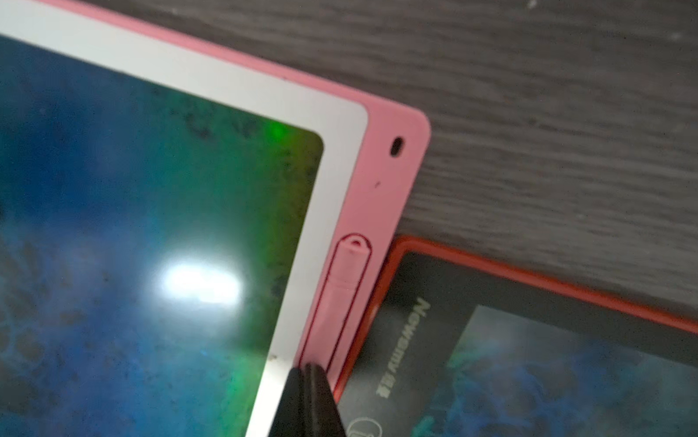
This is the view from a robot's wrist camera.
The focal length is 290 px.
The pink stylus seen at (342,293) appears at a camera distance of 8 cm.
Of the spot at (168,423) and the spot at (51,170), the more distant from the viewpoint is the spot at (168,423).
The distance between the lens and the spot at (533,340) is 9 cm.
The photo places the writing tablet seen at (88,243) at a depth of 7 cm.
Between the spot at (606,248) and the spot at (73,72), the nearer to the camera turns out to be the spot at (73,72).
Seen from the camera, the spot at (300,234) lies at a depth of 8 cm.
In this image, the depth of the spot at (31,356) is roughly 9 cm.
